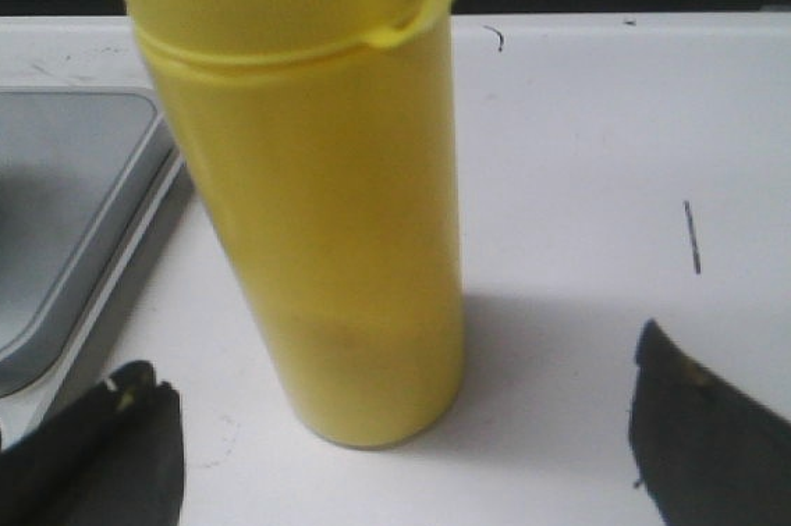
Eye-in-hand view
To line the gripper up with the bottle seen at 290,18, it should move 19 mm to the left and 62 mm up.
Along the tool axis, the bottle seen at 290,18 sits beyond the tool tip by 18 mm.
